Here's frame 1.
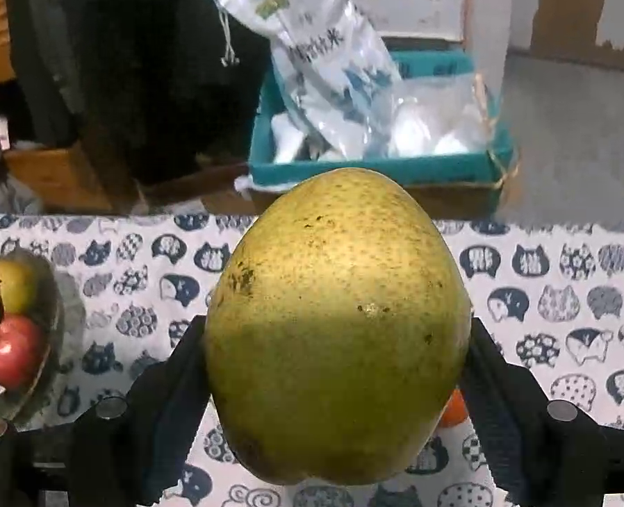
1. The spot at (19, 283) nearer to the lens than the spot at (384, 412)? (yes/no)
no
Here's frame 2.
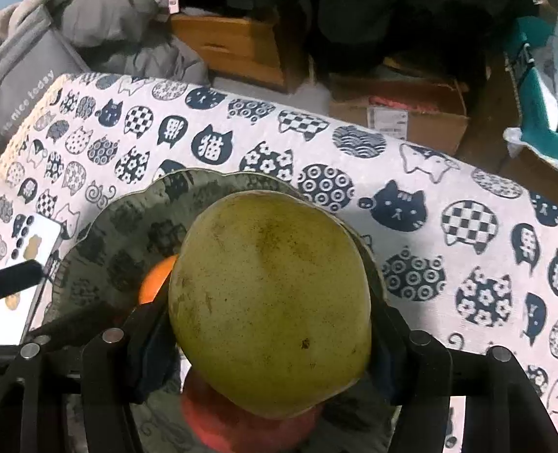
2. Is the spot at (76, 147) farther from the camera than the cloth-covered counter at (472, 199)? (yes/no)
yes
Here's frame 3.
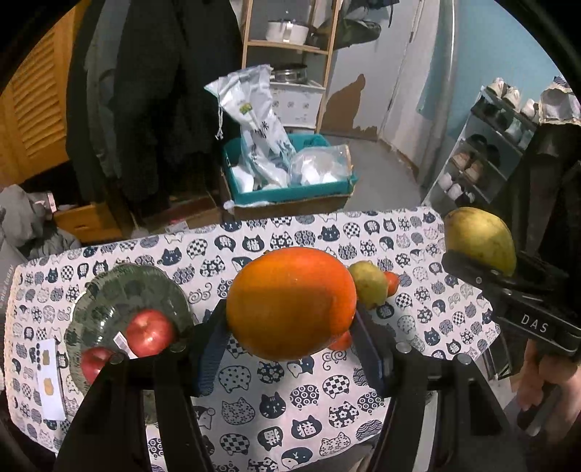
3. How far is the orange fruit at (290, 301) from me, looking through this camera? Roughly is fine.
approximately 8 centimeters
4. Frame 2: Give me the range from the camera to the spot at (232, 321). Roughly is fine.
approximately 7 centimeters
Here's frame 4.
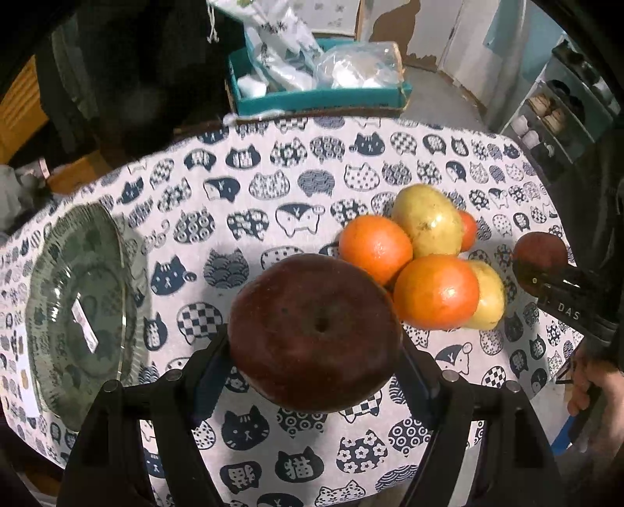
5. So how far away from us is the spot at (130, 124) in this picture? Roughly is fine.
approximately 33 centimeters
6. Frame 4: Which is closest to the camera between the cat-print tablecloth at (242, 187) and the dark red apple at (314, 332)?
the dark red apple
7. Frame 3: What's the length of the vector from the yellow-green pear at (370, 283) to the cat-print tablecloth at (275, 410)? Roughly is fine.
approximately 23 centimeters
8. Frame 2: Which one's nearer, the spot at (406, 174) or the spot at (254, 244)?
the spot at (254, 244)
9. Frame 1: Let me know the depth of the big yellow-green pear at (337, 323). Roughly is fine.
approximately 8 centimeters
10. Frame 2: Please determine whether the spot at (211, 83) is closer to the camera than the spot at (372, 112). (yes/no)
no
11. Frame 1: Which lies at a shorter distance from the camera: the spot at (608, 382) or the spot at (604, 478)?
the spot at (604, 478)
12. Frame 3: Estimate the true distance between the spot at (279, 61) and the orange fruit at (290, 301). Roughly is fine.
approximately 105 centimeters
